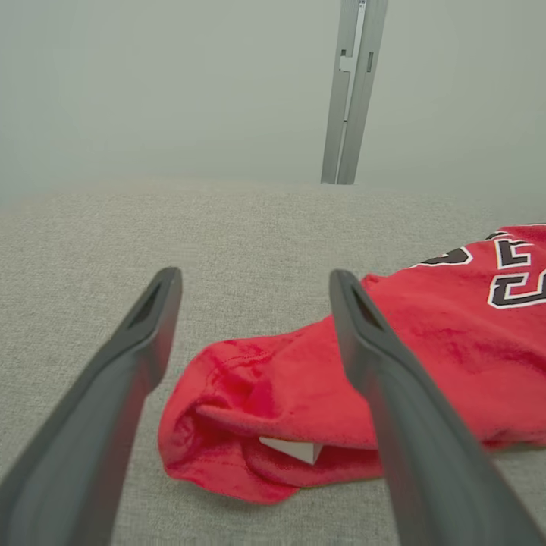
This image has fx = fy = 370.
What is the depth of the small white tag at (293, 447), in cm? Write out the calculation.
True span: about 2.8 cm
Opposite edges: (260, 438), (317, 455)
Apparent span = sqrt((317 - 260)^2 + (455 - 438)^2) = 59 px
Distance from the camera = focal length * true span / apparent span = 370 * 2.8 / 59 = 17.6 cm
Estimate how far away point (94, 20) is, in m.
0.678
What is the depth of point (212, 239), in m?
0.350
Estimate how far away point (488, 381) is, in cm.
19.2
